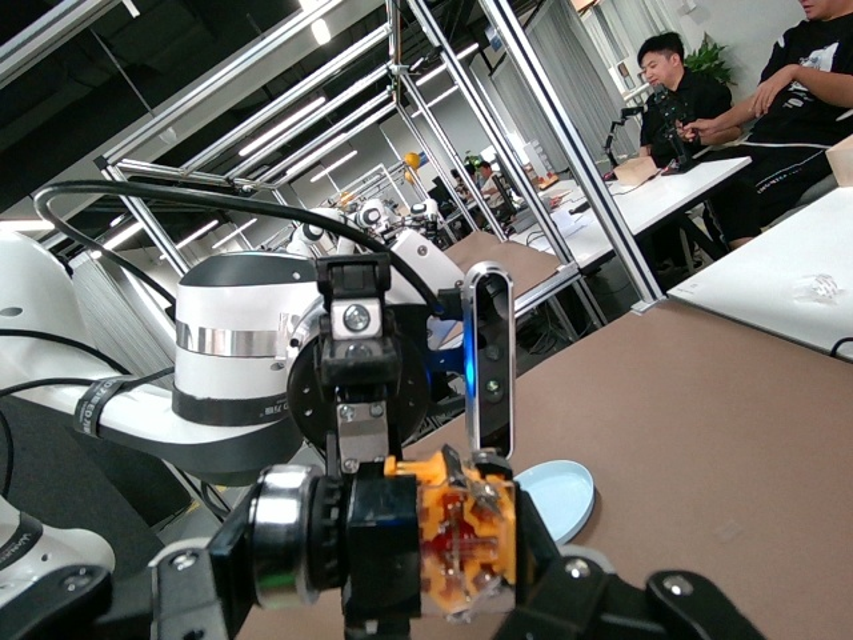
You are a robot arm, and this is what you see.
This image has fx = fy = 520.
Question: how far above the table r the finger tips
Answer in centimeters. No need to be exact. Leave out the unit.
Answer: 42

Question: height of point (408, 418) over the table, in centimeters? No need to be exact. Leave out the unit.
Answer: 42

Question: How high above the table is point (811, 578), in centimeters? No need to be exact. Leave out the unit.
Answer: 0

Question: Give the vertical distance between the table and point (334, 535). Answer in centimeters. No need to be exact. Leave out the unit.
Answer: 44

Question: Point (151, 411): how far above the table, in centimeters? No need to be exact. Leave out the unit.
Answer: 48

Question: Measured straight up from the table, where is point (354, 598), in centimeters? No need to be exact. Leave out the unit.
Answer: 43

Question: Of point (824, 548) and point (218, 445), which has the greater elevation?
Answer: point (218, 445)

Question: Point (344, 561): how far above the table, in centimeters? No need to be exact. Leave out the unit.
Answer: 44

